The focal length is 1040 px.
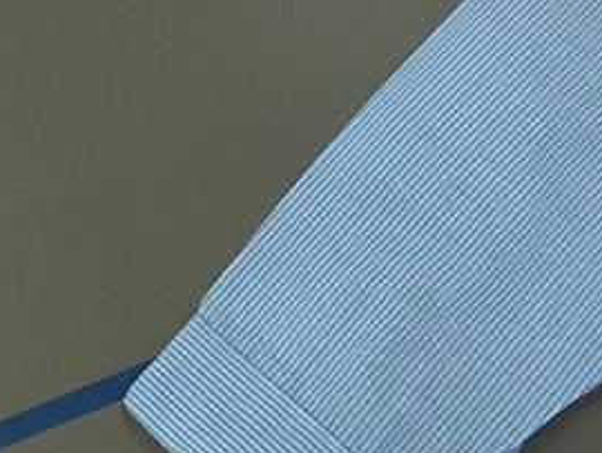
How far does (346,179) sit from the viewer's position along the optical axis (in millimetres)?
415

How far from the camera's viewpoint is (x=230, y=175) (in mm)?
413

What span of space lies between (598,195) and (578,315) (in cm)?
4.9

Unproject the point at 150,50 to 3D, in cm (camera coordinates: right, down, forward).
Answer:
(-6.1, -7.2, 42.0)

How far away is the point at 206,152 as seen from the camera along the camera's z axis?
41.3 cm

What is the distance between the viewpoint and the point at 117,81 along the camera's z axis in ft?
1.36

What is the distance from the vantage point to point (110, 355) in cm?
39.3

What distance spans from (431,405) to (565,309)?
0.06 metres

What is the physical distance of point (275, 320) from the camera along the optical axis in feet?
1.30

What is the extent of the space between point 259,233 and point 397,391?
79mm

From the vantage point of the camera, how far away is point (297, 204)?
0.41 meters

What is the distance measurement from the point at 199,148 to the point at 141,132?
2.4cm

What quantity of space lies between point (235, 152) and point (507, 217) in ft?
0.35

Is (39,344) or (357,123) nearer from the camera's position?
(39,344)

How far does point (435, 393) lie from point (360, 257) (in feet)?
0.19

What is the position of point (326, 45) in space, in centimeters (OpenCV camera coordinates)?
(1.0, -7.4, 42.8)

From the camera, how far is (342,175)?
16.36 inches

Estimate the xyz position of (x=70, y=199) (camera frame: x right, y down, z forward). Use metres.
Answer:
(-0.091, -0.010, 0.404)

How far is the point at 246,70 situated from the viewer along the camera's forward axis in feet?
1.39
